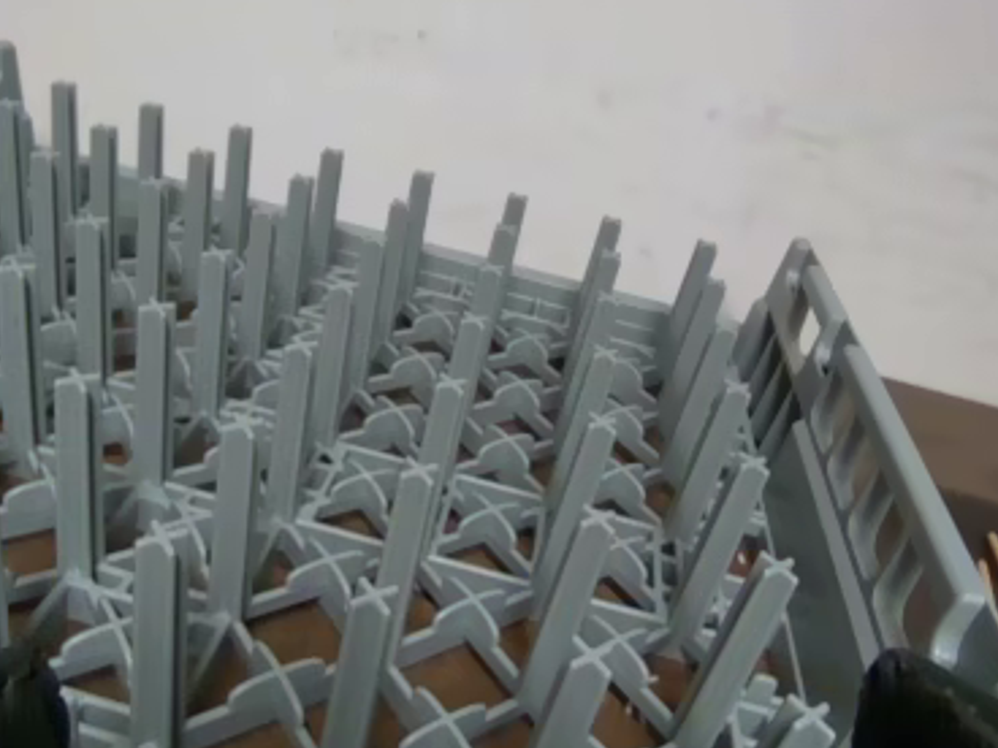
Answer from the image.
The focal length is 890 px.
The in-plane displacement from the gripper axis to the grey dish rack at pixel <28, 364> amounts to 15.7 cm to the left and 6.4 cm down.
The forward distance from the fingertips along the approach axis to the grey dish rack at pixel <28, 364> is 22.7 cm.
